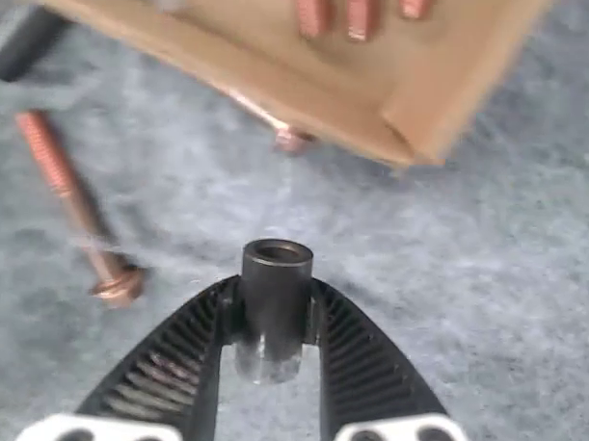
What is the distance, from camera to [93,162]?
16.2 cm

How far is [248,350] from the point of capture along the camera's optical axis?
0.383 feet

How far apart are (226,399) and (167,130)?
12.9cm

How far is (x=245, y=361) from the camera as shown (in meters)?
0.118

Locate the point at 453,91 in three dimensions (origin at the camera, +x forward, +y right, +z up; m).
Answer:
(0.117, 0.042, 0.034)

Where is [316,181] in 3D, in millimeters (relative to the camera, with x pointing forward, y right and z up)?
(161, 8, 14)

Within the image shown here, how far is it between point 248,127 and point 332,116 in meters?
0.036

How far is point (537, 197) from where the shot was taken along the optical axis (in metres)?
0.162

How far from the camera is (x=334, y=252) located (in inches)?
6.81

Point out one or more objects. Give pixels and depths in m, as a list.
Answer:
- black sleeve (274,308): 0.111 m
- cardboard box (272,70): 0.140 m
- loose copper bolt (74,207): 0.168 m

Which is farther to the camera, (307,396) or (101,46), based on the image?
(307,396)

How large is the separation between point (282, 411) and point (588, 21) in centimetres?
19.6

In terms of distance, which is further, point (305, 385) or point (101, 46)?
point (305, 385)

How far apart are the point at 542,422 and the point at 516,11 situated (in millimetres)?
186

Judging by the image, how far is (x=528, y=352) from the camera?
0.625 feet

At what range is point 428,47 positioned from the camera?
0.463ft

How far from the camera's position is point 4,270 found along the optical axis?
184 mm

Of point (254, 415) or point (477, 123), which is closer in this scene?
point (477, 123)
